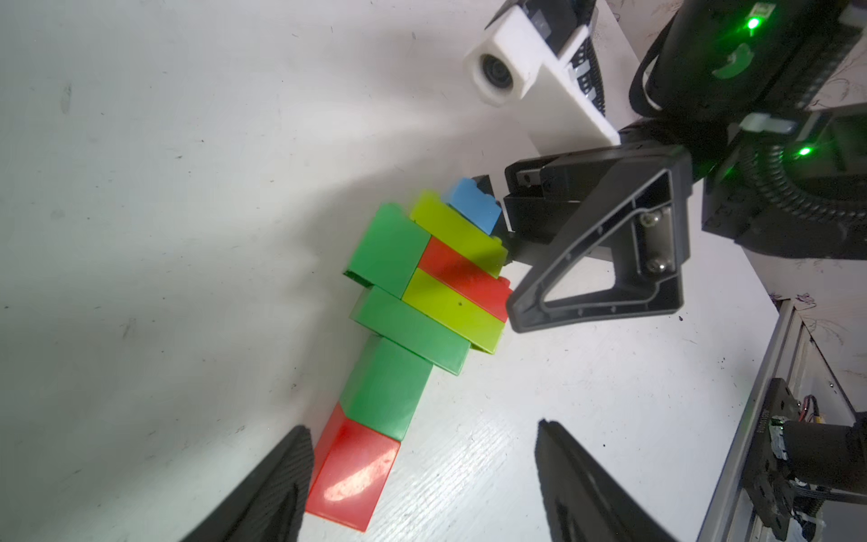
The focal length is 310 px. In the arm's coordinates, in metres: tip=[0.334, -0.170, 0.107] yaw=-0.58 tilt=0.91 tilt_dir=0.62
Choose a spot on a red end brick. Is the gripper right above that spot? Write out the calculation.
Red end brick: at (351, 469)
Spot straight below the gripper: (371, 420)
Gap right in the picture ≈ -0.008 m
Gap up in the picture ≈ -0.021 m
Picture right, in the arm's axes = (cos(yaw), sin(yaw)) = (cos(-0.58), sin(-0.58)) = (0.836, -0.548)
Picture up, in the arm's axes = (-sin(yaw), cos(yaw)) = (0.548, 0.836)
Move = gap right × picture right + gap up × picture up = -0.008 × (0.836, -0.548) + (-0.021) × (0.548, 0.836) = (-0.018, -0.013) m
Target = tip + move = (0.334, -0.170) + (-0.018, -0.013) = (0.316, -0.183) m
Distance to move = √((-0.018)² + (-0.013)²) = 0.022 m
Lined up (within 0.02 m)? 0.022 ≥ 0.02, so no
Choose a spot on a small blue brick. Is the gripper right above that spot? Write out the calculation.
Small blue brick: at (473, 206)
Spot straight below the gripper: (371, 420)
Gap right in the picture ≈ 0.048 m
Gap up in the picture ≈ 0.111 m
Picture right, in the arm's axes = (cos(yaw), sin(yaw)) = (cos(-0.58), sin(-0.58)) = (0.836, -0.548)
Picture up, in the arm's axes = (-sin(yaw), cos(yaw)) = (0.548, 0.836)
Move = gap right × picture right + gap up × picture up = 0.048 × (0.836, -0.548) + 0.111 × (0.548, 0.836) = (0.101, 0.066) m
Target = tip + move = (0.334, -0.170) + (0.101, 0.066) = (0.435, -0.104) m
Distance to move = √(0.101² + 0.066²) = 0.121 m
Lined up (within 0.02 m)? 0.121 ≥ 0.02, so no
